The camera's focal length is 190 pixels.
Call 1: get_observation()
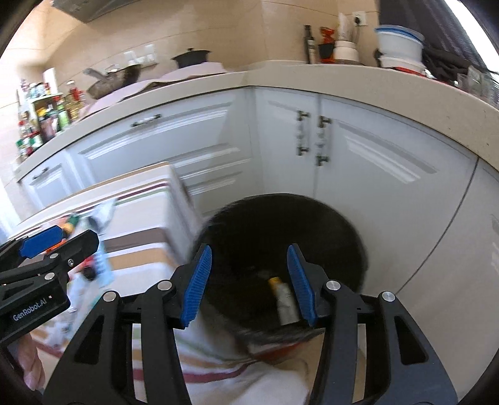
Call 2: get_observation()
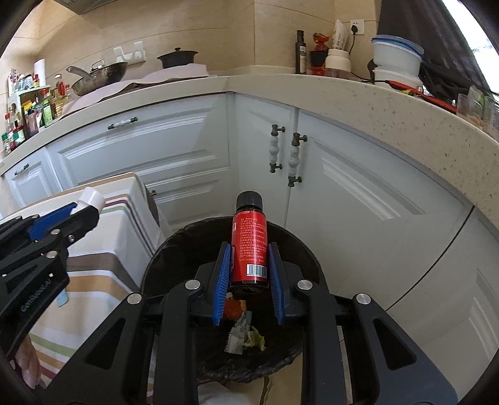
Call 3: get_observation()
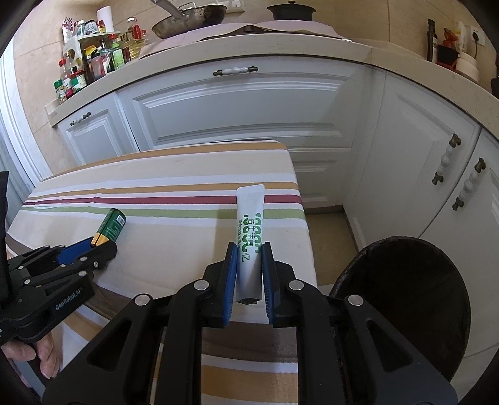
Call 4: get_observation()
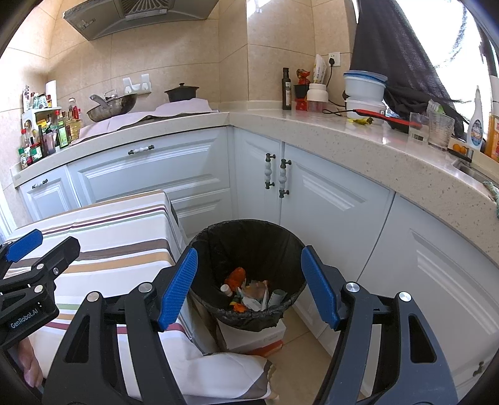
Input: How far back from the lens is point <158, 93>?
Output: 104.8 cm
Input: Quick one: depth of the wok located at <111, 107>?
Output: 69.2 cm
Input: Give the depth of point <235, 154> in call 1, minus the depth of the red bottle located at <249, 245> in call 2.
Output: 70.1 cm
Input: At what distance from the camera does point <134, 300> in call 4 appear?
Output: 6.4 cm
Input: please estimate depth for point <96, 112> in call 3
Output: 46.1 cm
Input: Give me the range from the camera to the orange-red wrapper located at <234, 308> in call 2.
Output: 34.5 cm
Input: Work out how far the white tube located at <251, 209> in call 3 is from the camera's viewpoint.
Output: 14.5 cm
